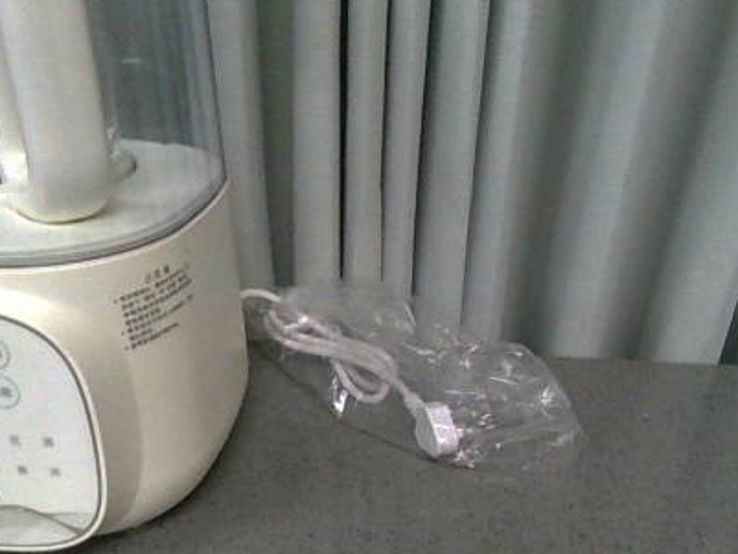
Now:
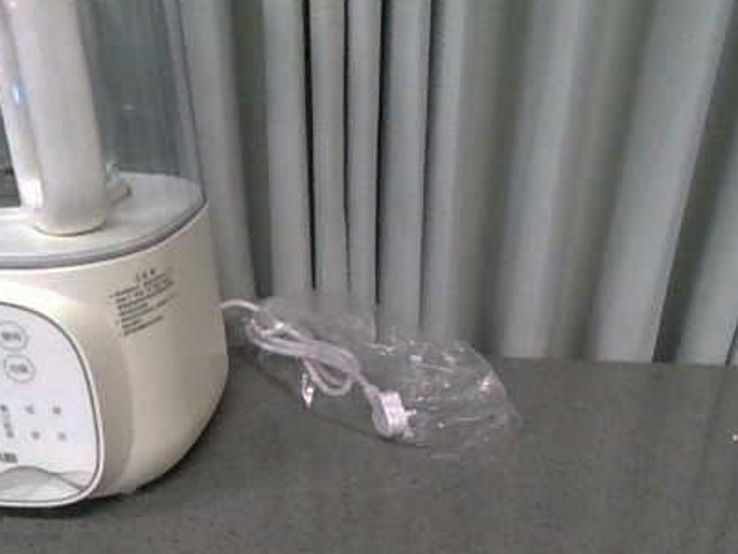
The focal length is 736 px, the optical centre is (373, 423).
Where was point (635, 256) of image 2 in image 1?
[710, 245]
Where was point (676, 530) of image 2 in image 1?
out of view
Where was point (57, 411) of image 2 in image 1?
[49, 442]
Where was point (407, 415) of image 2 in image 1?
[459, 433]
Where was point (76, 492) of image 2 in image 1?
[73, 535]
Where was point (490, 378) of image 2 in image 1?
[551, 388]
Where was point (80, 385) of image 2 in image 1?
[76, 411]
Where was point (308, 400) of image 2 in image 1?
[339, 409]
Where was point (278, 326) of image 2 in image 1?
[303, 320]
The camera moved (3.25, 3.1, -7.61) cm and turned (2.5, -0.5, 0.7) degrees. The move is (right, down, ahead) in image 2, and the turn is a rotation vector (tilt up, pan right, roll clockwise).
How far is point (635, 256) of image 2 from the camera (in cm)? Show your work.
Match in image 1: (710, 245)
Lens distortion: small
Without the rotation = (710, 245) rotated by (-2.5, 0.5, -0.7) degrees = (713, 274)
Parallax in x = 713 − 635 = 78 px
Pixels from centre = 713 − 373 = 340 px
Depth = (focal length × move right − pixels from centre × move ahead) / parallax = (736 × 3.25 − 340 × (-7.61)) / 78 = (2392 − (-2587.4)) / 78 = 4979.4 / 78 = 63.8 cm
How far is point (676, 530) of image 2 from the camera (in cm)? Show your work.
Match in image 1: out of view, so can't triangulate
Depth ≈ 45.9 cm
